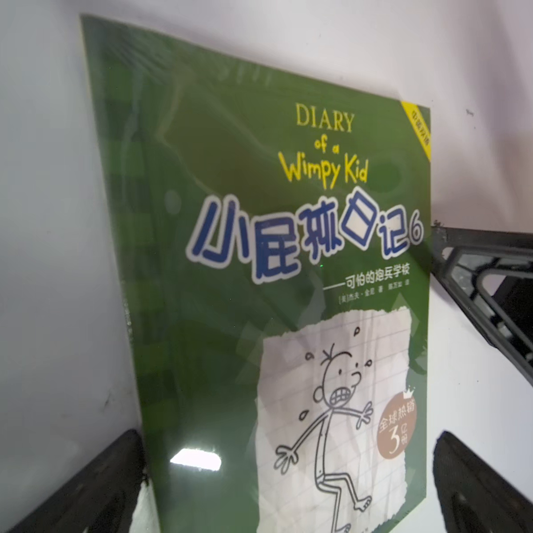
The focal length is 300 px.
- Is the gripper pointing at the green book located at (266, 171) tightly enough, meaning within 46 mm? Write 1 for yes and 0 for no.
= 0
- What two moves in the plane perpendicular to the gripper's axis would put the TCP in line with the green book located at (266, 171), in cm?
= left: 0.7; up: 7.1
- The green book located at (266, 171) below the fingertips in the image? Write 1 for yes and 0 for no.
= 0
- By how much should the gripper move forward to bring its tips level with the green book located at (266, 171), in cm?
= 4.2
